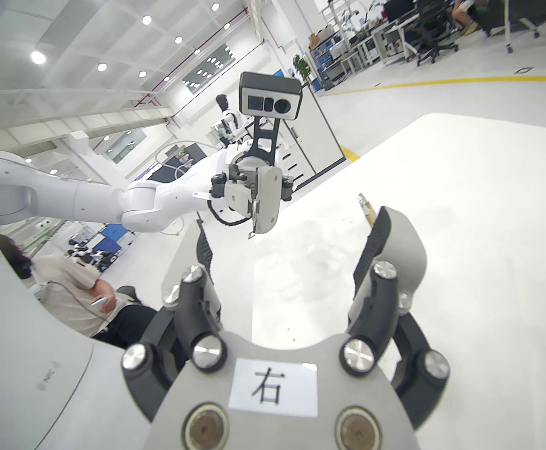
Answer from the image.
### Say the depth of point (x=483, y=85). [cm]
171.8 cm

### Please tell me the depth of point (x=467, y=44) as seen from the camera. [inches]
103.4 in

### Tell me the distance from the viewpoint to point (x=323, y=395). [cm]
4.8 cm

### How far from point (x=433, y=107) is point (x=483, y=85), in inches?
17.0 in

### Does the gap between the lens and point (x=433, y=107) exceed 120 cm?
yep

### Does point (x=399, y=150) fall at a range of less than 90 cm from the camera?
yep

